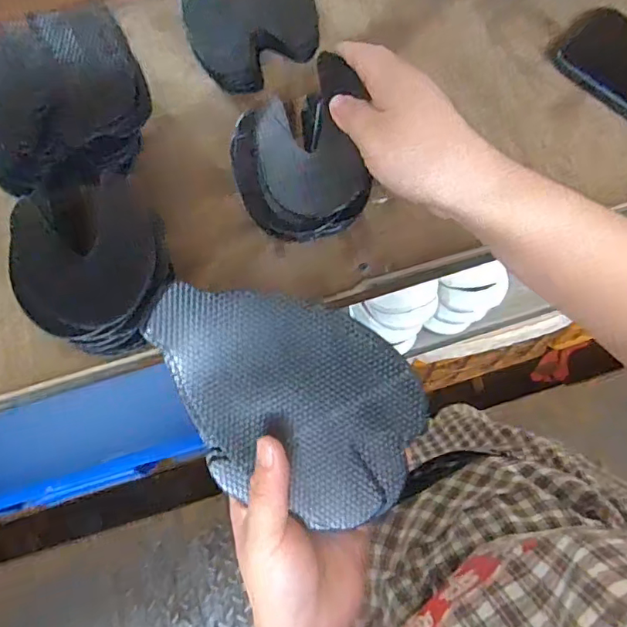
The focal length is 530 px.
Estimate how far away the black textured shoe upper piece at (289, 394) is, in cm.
29.7
